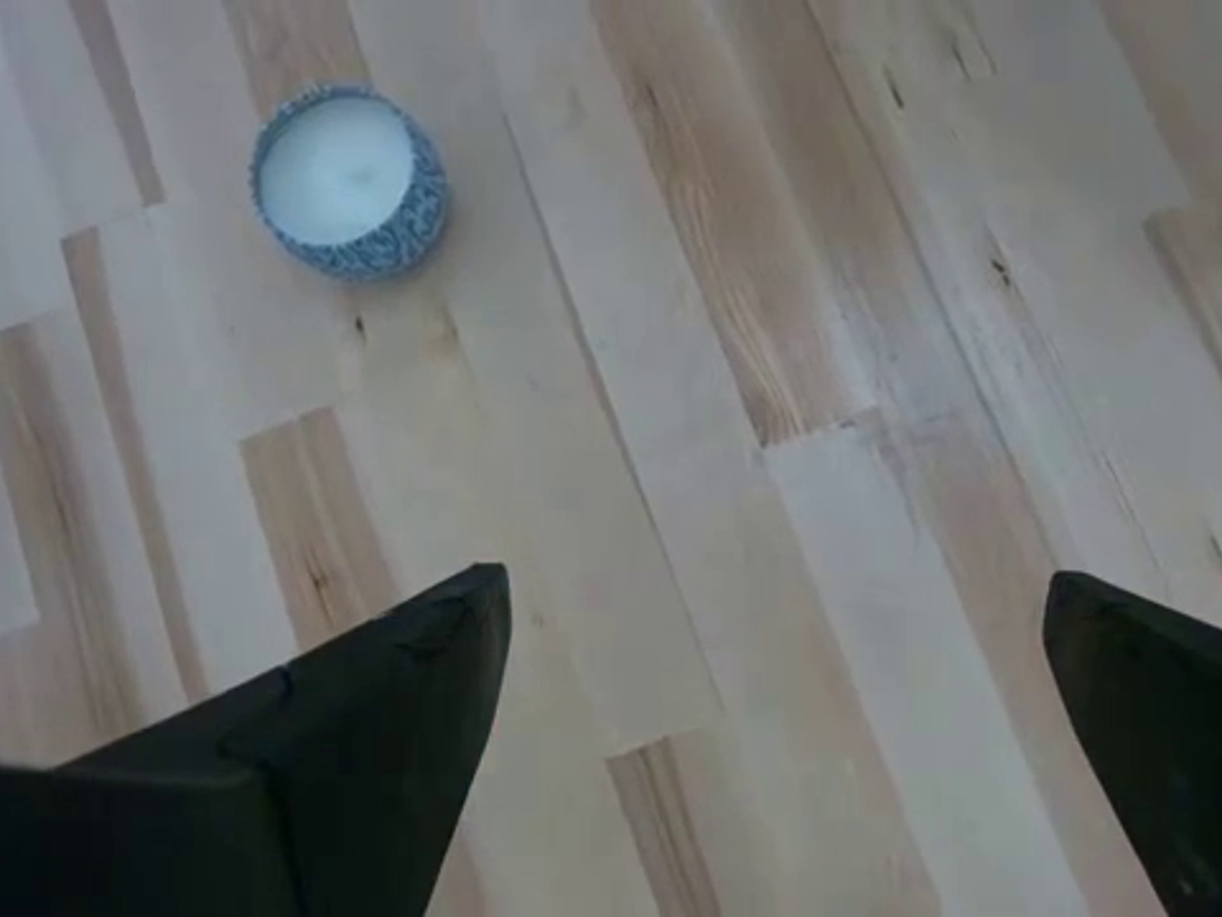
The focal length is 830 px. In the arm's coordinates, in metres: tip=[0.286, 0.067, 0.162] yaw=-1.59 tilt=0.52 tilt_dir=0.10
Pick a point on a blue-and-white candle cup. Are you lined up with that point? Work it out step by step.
Blue-and-white candle cup: pixel (350, 179)
Spot straight below the gripper: (769, 594)
Error right in the picture ≈ -0.141 m
Error up in the picture ≈ 0.139 m
Picture right, in the arm's axes = (cos(yaw), sin(yaw)) = (cos(-1.59), sin(-1.59)) = (-0.019, -1.000)
Picture up, in the arm's axes = (-sin(yaw), cos(yaw)) = (1.000, -0.019)
Move = error right * picture right + error up * picture up = -0.141 * (-0.019, -1.000) + 0.139 * (1.000, -0.019) = (0.142, 0.138) m
Goal = tip + move = (0.286, 0.067) + (0.142, 0.138) = (0.428, 0.205) m
Length of the move = sqrt(0.142^2 + 0.138^2) = 0.198 m
Lined up (within 0.02 m)? 0.198 >= 0.02, so no
